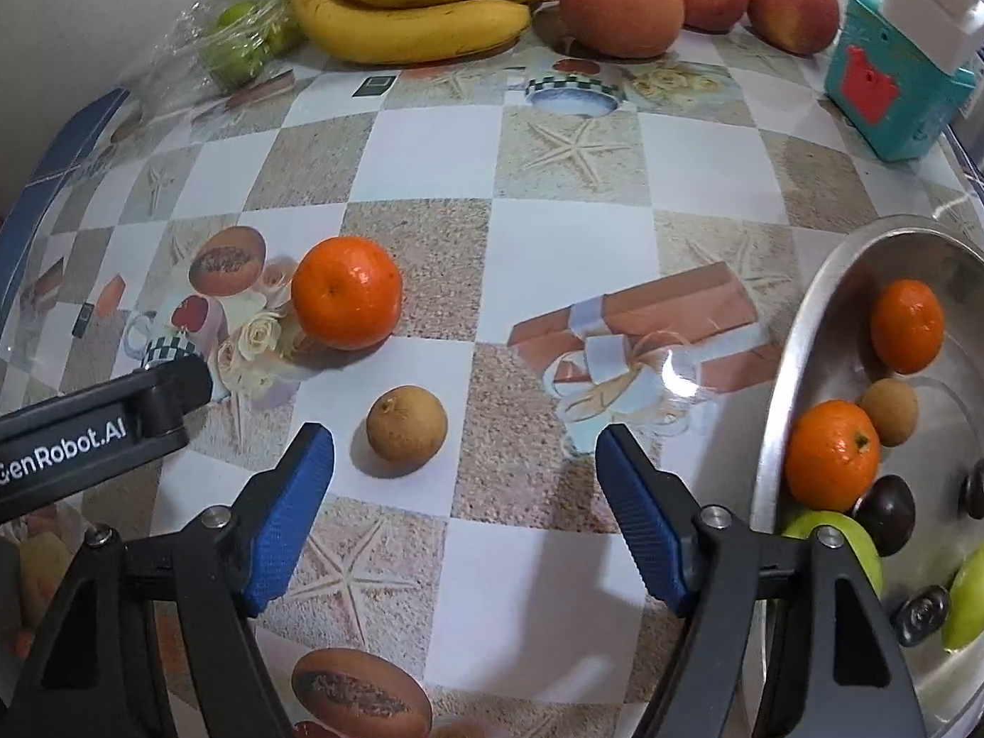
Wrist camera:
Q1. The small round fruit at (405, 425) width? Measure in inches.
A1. 1.0

